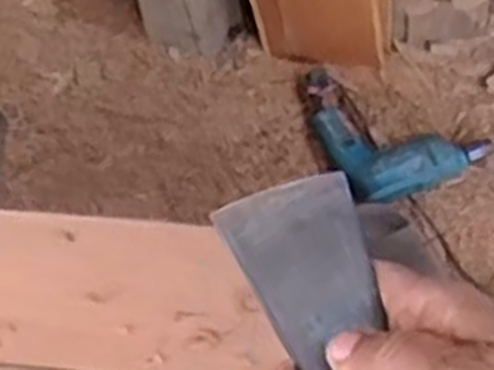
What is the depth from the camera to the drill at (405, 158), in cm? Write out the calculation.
Opposite edges: (310, 119), (482, 159)
Actual size across the view ≈ 25.6 cm
Size in the image = √((482 − 310)² + (159 − 119)²) = 177 px
Focal length ≈ 1000 px
Distance from the camera = focal length × actual size / size in the image = 1000 × 25.6 / 177 = 144.6 cm
